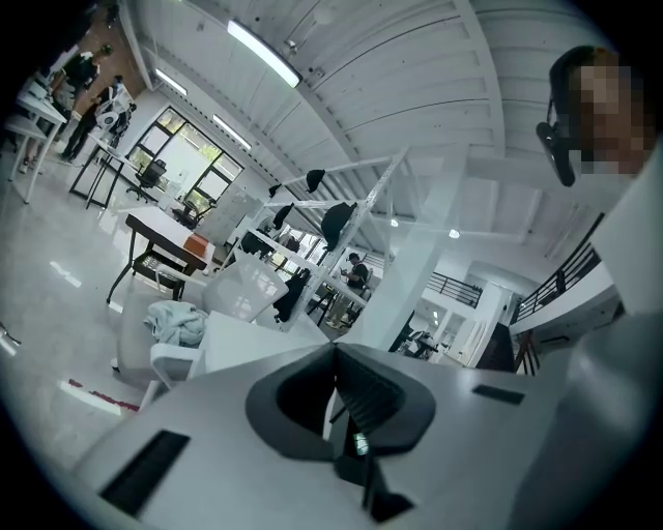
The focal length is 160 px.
Prompt: From the camera's viewpoint, is the spot at x=201, y=230 closer in than the spot at x=387, y=296?
Response: nope

Prompt: Report the point-to-point distance between the spot at x=221, y=278 and the spot at x=210, y=310. Roughly is fine.
Response: 173 mm

Prompt: Tell me if the spot at x=210, y=310 is nearer to the camera than 1000 mm.
Response: yep

Prompt: At what distance from the camera does the spot at x=303, y=212 appear? Roughly is fine.
Response: 1506 mm

Prompt: How much farther than the spot at x=265, y=353 is the spot at x=221, y=278 from the camera? Roughly is fine.
Response: 387 mm

